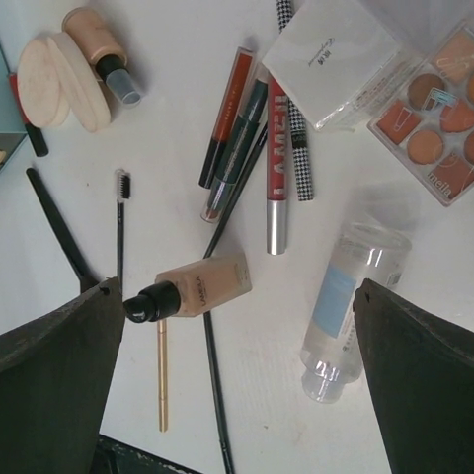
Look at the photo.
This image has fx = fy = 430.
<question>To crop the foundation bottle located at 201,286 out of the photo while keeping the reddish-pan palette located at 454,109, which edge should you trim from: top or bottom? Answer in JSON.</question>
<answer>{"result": "bottom"}</answer>
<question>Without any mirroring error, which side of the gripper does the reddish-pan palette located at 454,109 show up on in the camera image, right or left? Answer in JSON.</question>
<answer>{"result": "right"}</answer>
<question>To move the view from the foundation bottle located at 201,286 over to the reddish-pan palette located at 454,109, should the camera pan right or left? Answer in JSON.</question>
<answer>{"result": "right"}</answer>
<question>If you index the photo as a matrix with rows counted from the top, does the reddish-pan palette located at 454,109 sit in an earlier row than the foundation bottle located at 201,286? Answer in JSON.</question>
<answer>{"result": "yes"}</answer>
